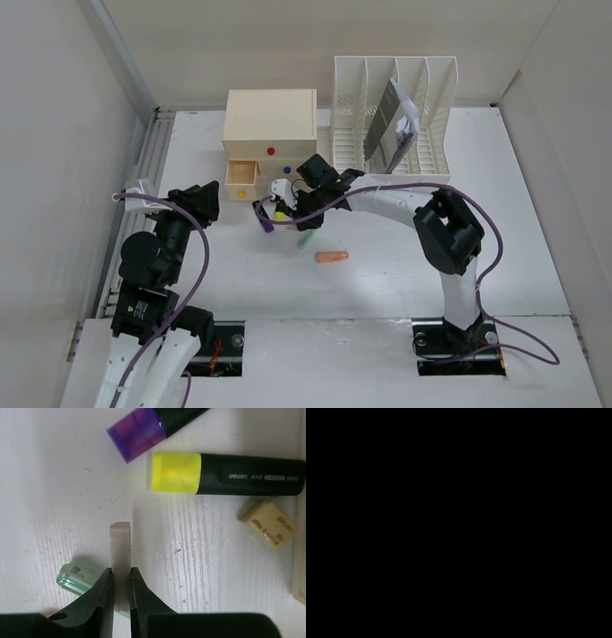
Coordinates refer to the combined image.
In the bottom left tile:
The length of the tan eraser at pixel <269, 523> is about 3.5 cm.
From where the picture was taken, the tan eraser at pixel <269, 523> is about 15.6 cm away.
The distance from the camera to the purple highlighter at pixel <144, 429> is 14.4 cm.
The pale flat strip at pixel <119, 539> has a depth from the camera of 13.2 cm.
